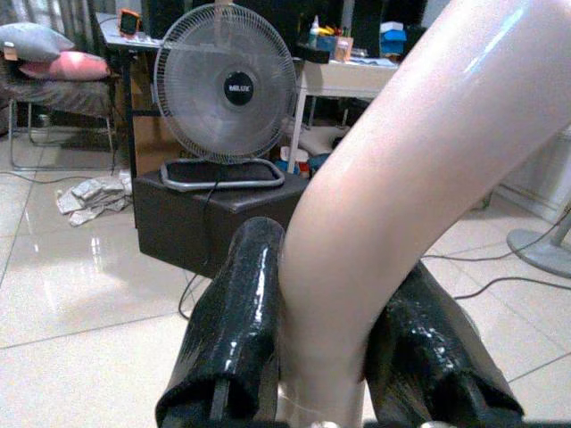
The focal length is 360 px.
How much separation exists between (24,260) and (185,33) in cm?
87.1

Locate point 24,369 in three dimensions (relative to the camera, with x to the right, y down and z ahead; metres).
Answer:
(-0.609, 0.383, 0.857)

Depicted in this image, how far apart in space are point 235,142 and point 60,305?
26.83 inches

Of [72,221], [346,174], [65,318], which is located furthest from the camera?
[72,221]

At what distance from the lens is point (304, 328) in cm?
6.6

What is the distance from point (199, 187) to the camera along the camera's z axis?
1075 mm

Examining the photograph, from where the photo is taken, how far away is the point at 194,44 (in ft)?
3.119

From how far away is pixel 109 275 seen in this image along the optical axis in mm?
1141

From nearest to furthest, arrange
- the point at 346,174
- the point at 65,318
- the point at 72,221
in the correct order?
the point at 346,174 < the point at 65,318 < the point at 72,221

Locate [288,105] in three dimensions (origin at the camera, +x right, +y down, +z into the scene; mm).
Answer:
(18, -322, 1143)

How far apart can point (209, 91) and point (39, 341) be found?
0.785 meters

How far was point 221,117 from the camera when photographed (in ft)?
3.438

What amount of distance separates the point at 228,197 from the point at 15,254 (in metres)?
0.734

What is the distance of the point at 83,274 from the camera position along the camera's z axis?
1.135m

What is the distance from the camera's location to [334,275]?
0.060 m

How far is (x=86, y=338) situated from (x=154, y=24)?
98.9 cm

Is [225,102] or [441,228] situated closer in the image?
[441,228]

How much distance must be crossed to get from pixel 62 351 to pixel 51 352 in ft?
0.084

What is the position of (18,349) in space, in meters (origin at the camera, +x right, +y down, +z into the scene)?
(-0.652, 0.352, 0.896)

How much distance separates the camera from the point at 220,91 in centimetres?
102.0

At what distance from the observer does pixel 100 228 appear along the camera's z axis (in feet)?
4.419

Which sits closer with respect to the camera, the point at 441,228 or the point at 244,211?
the point at 441,228
